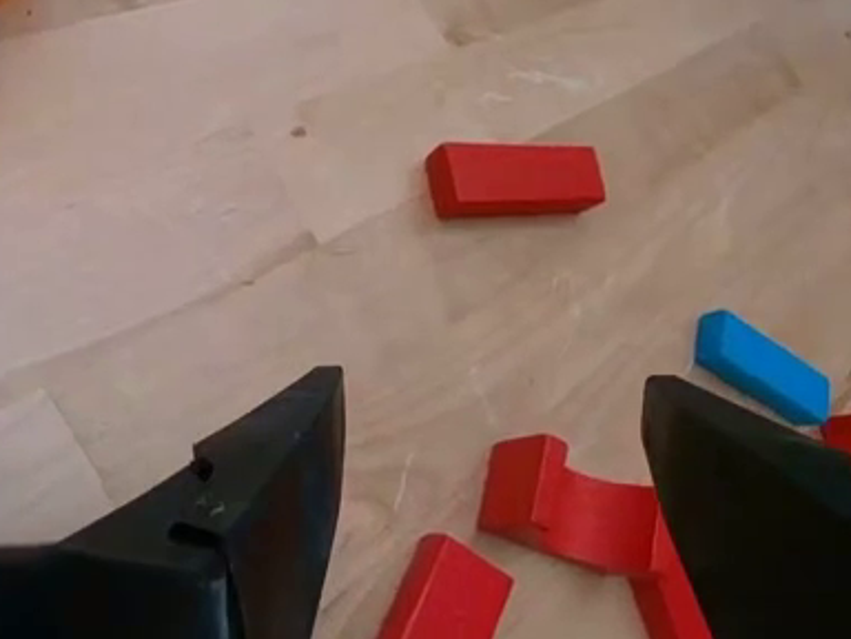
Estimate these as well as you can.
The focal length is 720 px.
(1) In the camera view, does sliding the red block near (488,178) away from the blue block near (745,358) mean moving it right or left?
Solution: Left
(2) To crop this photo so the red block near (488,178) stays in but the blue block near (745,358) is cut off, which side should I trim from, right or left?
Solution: Right
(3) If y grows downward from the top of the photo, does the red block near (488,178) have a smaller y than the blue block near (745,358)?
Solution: Yes
